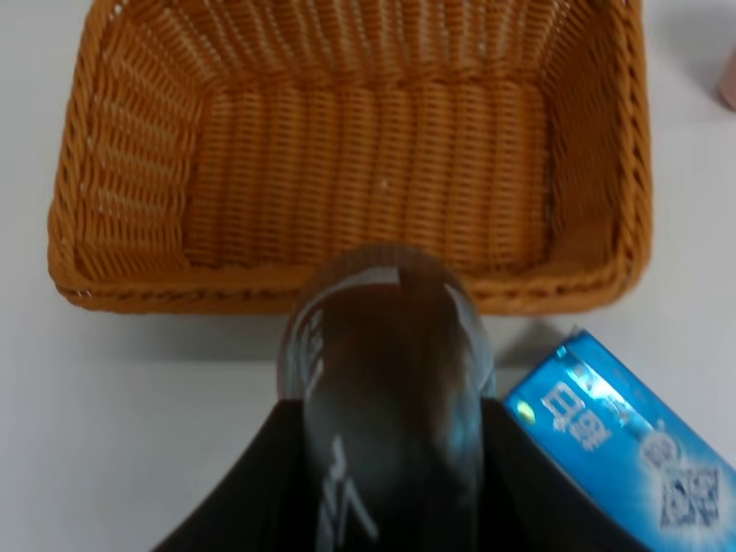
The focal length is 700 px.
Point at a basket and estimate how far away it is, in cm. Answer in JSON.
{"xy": [173, 293], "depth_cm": 33.4}
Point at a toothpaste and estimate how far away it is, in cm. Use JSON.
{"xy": [610, 449], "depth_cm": 32.0}
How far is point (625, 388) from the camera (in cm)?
32.6
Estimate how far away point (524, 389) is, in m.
0.335
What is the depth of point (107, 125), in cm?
38.9
